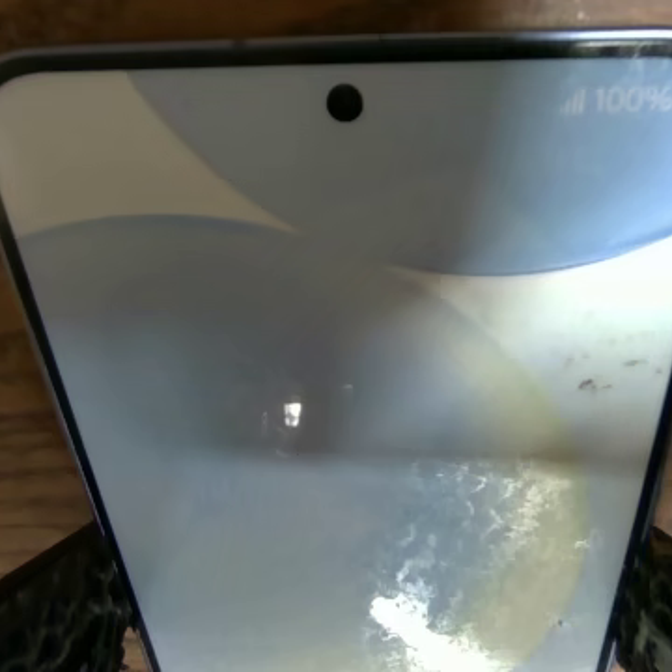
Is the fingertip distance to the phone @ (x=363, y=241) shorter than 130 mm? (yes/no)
Yes
